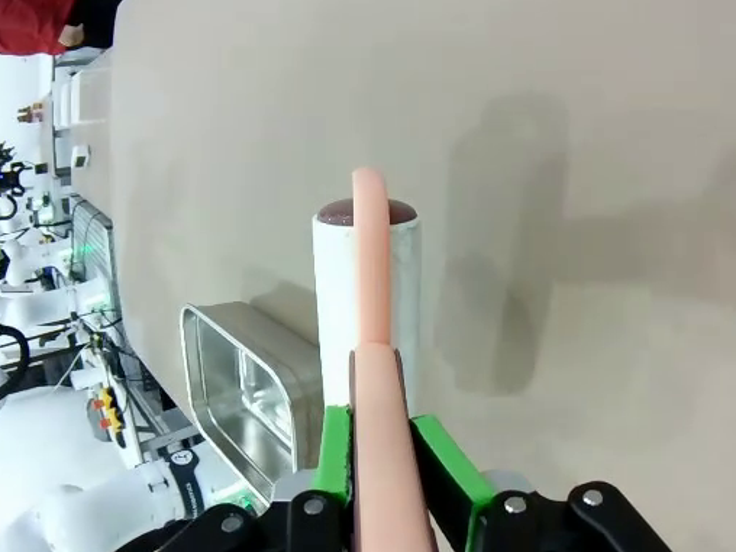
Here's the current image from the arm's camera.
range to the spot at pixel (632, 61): 0.175 m
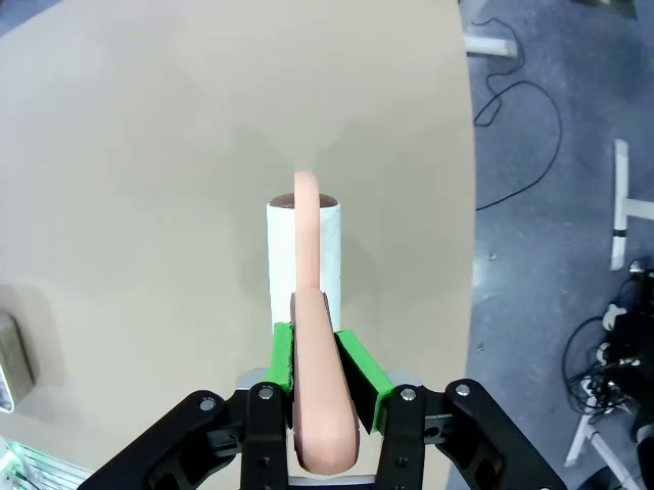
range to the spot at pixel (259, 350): 0.320 m
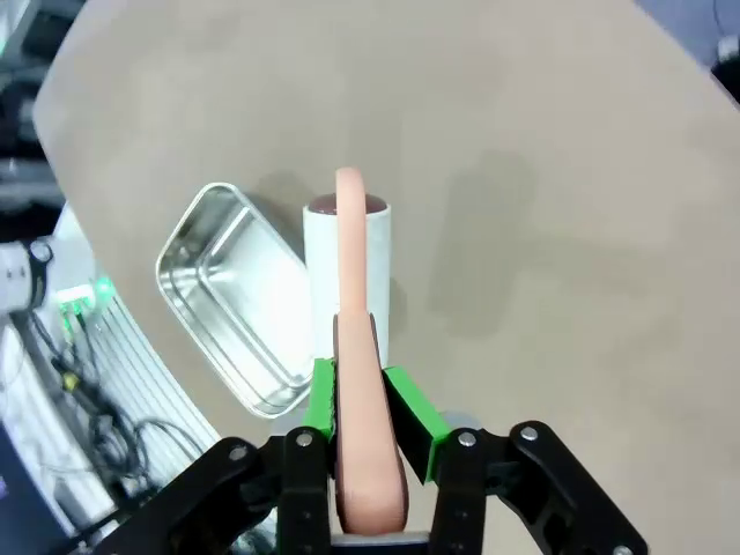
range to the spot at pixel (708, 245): 0.252 m
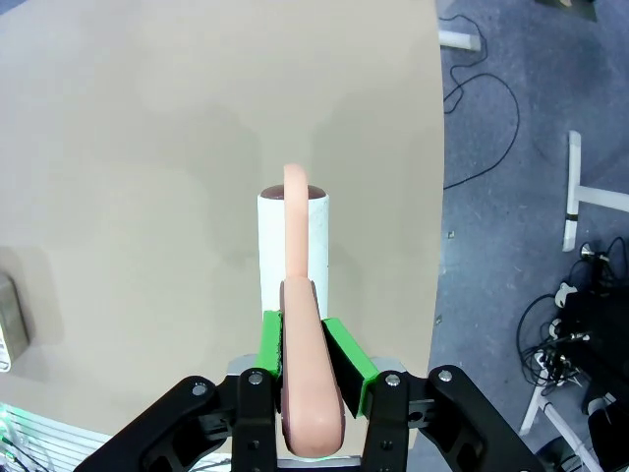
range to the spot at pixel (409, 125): 0.310 m
